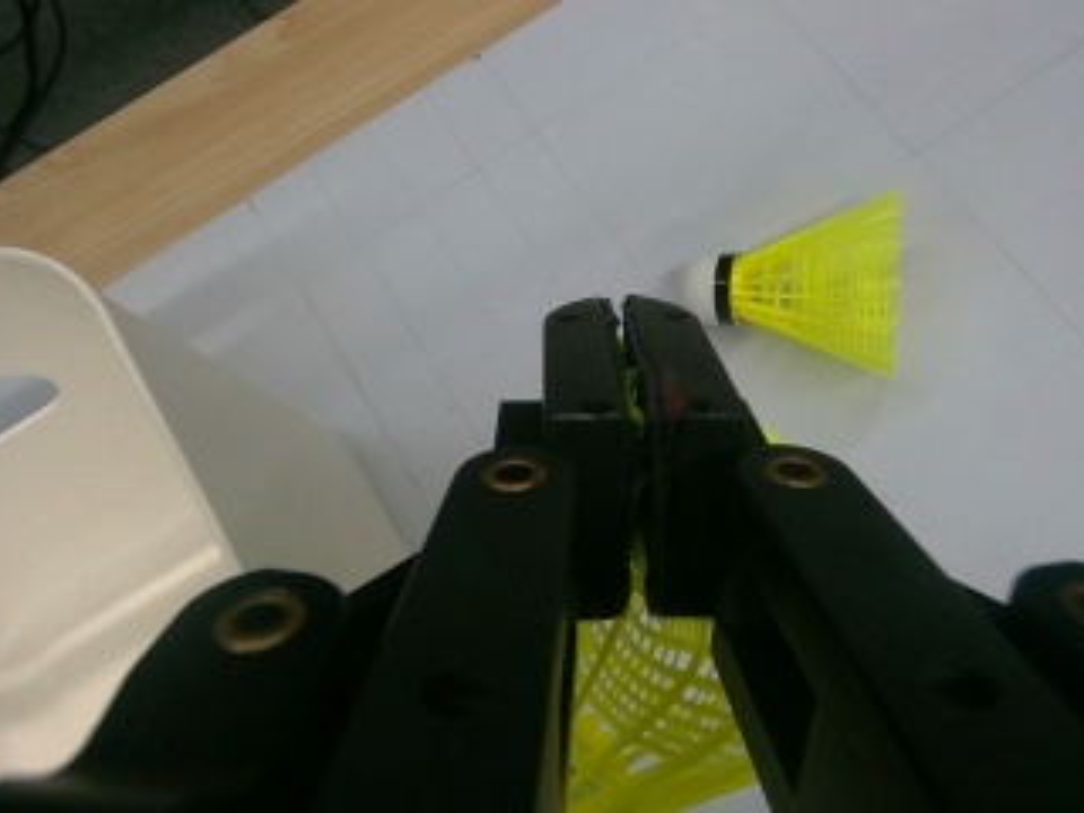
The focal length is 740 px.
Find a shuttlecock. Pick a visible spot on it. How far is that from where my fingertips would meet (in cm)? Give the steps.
Where the fingertips would meet: at (608, 375), depth ~ 10.8 cm
Shuttlecock: at (811, 286), depth ~ 24.7 cm
Ahead = object depth - fingertip depth = 24.7 - 10.8 = 13.9 cm
Right of the fingertips ~ 7.4 cm
Down from the fingertips ~ -3.6 cm
Straight-line distance = sqrt(ahead**2 + right**2 + down**2) = sqrt(13.9**2 + 7.4**2 + (-3.6)**2) = 16.2 cm
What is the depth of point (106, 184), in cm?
35.3
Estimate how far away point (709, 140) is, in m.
0.31
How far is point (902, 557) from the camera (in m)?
0.07
